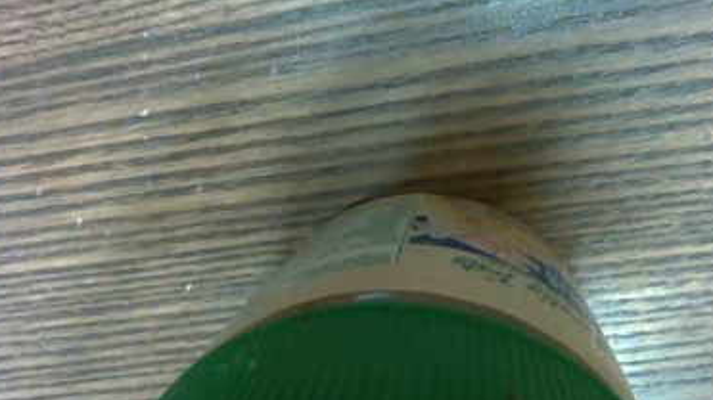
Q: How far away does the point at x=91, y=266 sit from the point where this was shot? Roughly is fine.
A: About 14 cm.
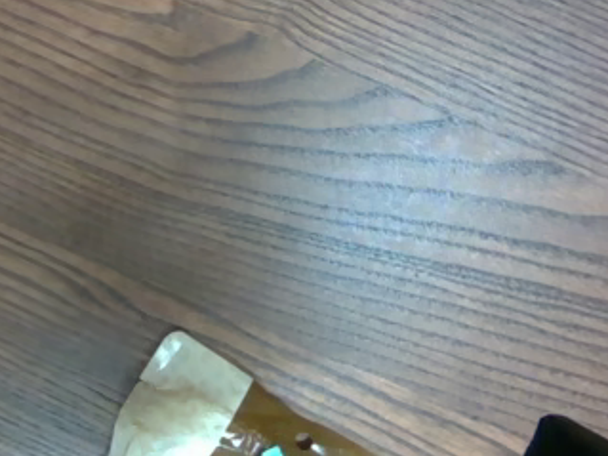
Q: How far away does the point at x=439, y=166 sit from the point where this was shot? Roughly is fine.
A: About 29 cm.
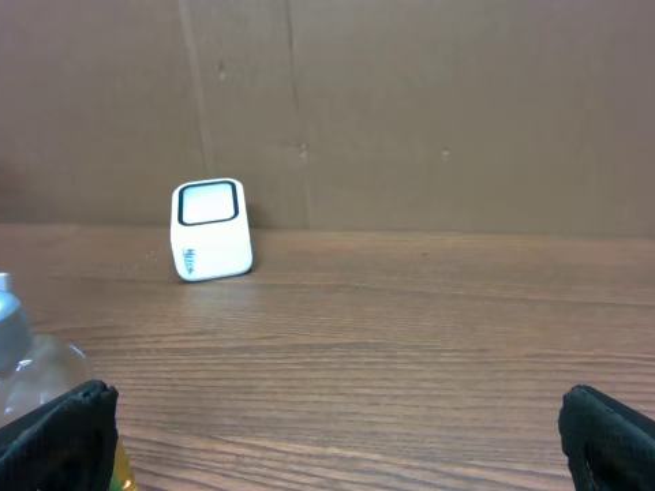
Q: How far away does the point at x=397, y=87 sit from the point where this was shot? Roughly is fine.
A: About 56 cm.
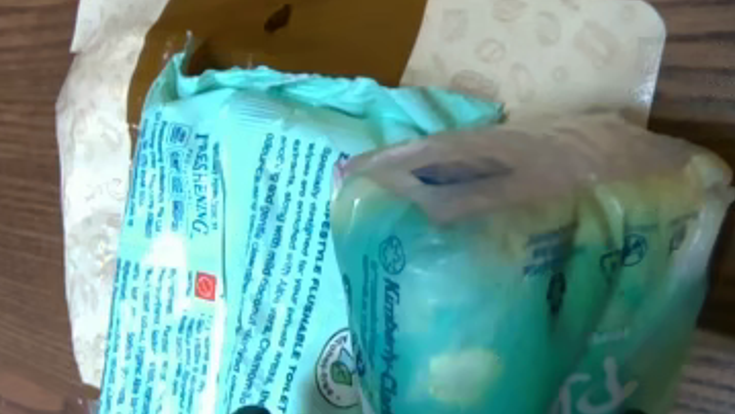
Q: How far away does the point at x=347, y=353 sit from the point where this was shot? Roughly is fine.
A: About 10 cm.
